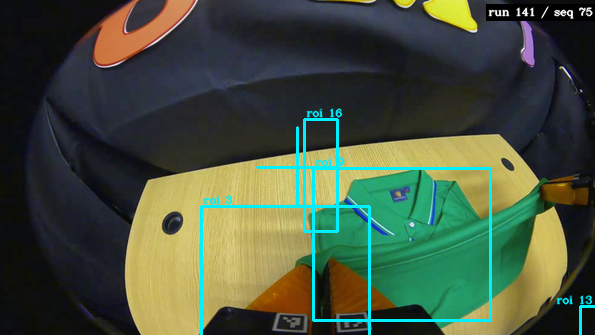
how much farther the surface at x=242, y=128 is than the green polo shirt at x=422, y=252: 11 centimetres.
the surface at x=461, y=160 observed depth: 39 centimetres.
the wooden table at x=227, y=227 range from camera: 33 centimetres.
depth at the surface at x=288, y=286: 10 centimetres.
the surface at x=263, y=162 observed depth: 43 centimetres.
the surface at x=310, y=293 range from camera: 9 centimetres.
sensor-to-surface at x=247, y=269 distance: 26 centimetres.
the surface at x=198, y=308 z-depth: 21 centimetres.
